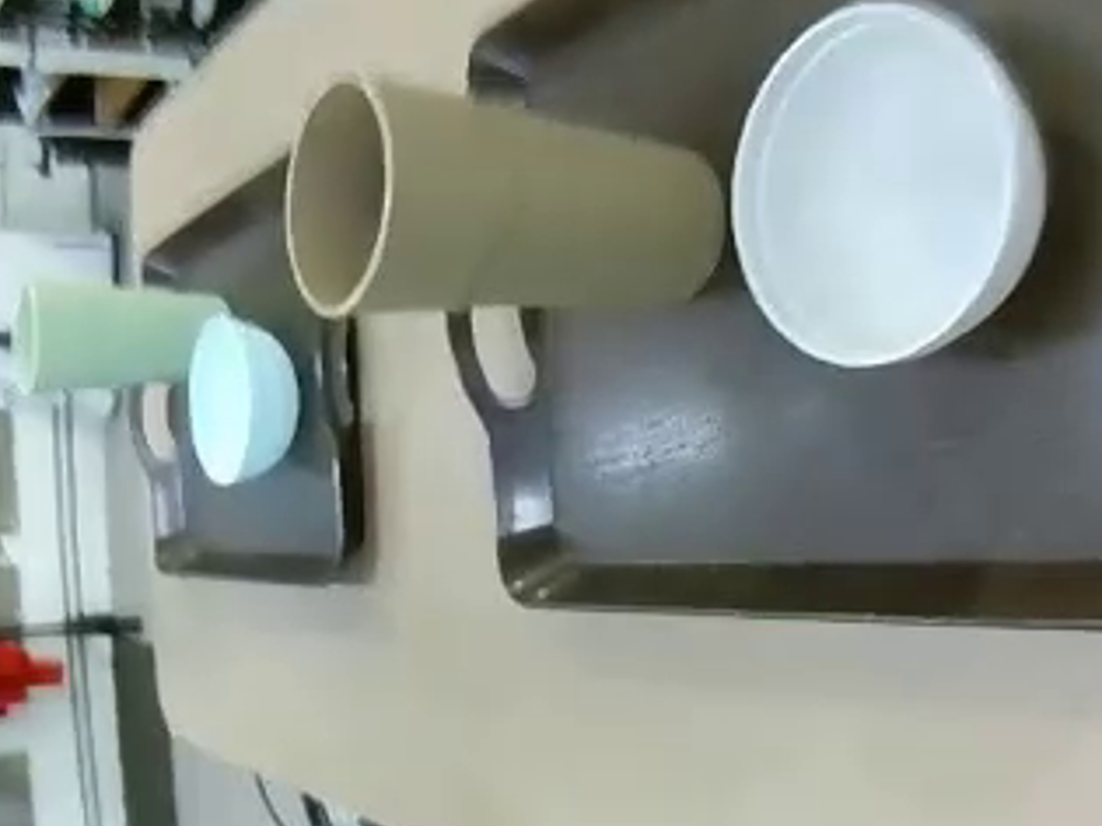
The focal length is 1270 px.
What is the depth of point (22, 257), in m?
4.36
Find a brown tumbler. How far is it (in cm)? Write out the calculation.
Location: (505, 201)
Endpoints: (505, 103), (505, 306)
Size in the image = 306 - 103 = 203 px
Actual size ≈ 7.7 cm
Depth = focal length · actual size / size in the image = 1270 · 7.7 / 203 = 48.2 cm
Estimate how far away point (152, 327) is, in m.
0.93
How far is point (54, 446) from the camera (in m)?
4.57
